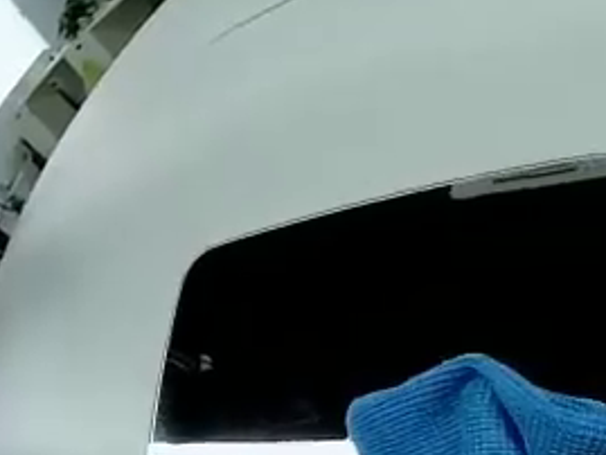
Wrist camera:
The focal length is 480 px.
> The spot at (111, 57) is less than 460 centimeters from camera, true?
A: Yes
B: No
A
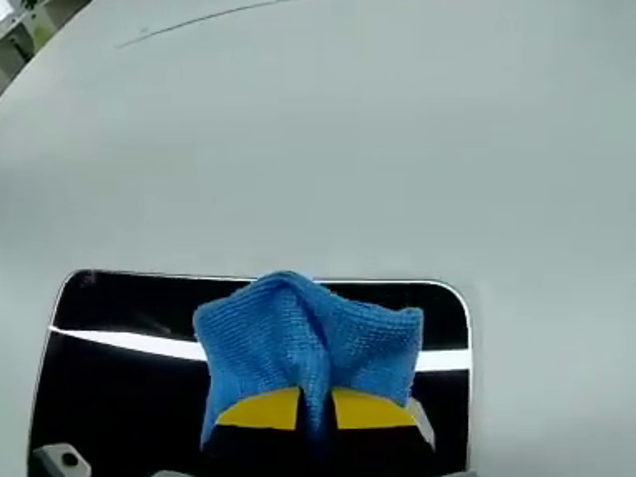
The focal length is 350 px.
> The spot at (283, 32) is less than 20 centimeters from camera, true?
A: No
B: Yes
A
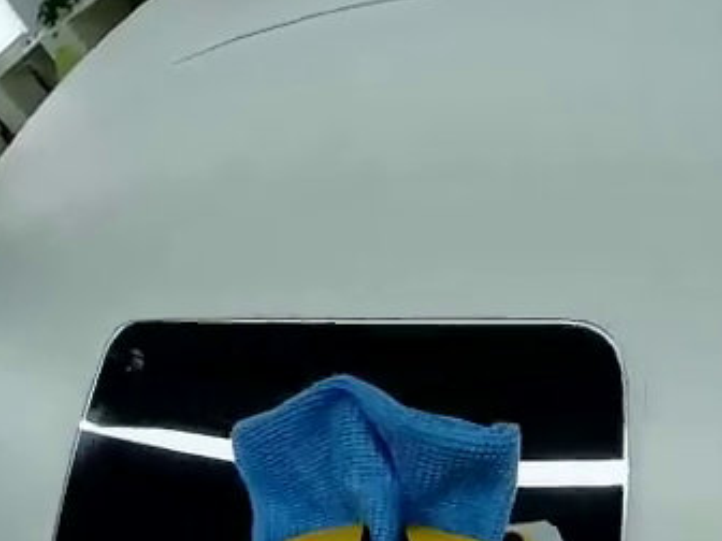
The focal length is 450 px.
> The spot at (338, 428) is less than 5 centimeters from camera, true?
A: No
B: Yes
A
